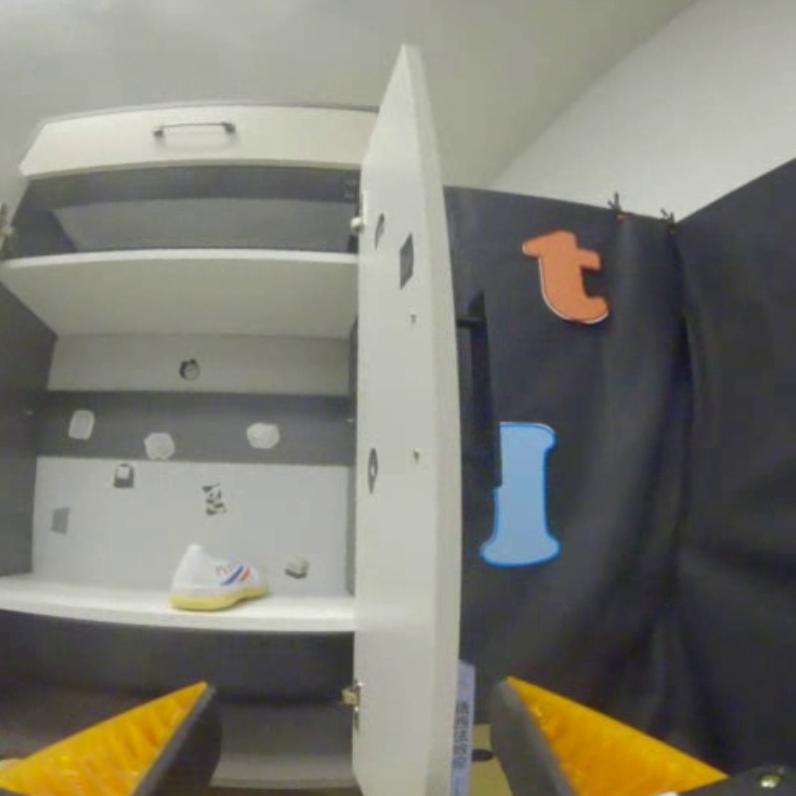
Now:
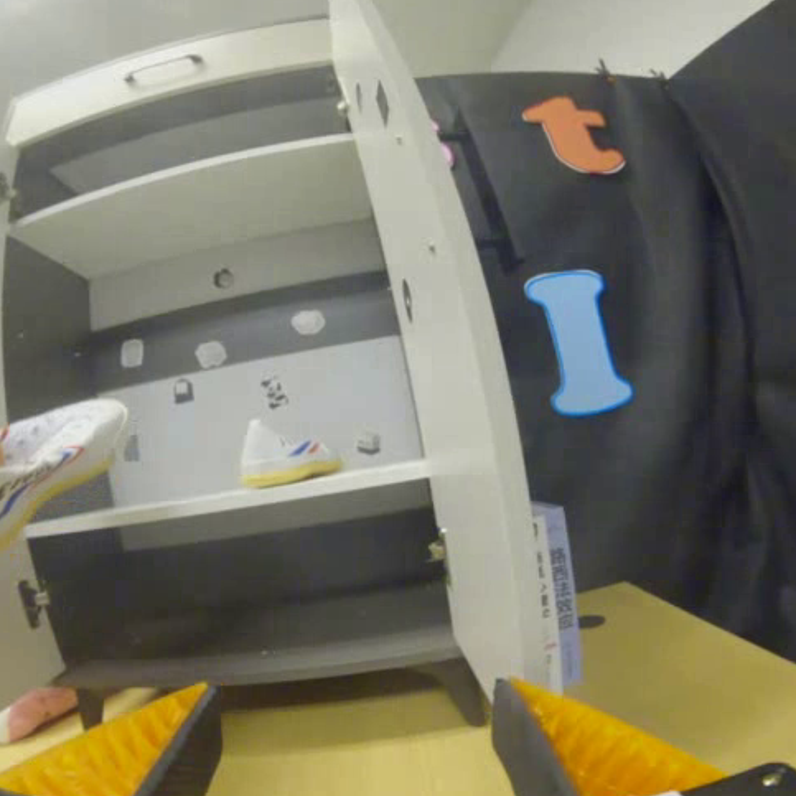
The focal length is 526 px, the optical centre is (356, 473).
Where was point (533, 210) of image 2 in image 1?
[509, 348]
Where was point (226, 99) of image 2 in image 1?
[246, 182]
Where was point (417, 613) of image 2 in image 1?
[319, 741]
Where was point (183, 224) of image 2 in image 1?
[167, 307]
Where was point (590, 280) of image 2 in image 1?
[544, 436]
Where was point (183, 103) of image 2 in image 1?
[203, 175]
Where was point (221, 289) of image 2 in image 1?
[185, 380]
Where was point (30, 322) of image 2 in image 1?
out of view
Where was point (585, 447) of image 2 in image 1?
[504, 593]
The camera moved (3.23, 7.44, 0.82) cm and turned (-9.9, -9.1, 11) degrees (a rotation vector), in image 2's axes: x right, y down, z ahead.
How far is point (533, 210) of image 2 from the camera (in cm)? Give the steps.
In image 1: (509, 348)
Lens distortion: too large to triangulate
Depth by eye ~ 89.6 cm
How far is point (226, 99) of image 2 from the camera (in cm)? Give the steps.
In image 1: (246, 182)
Lens distortion: too large to triangulate
Depth by eye ~ 54.4 cm
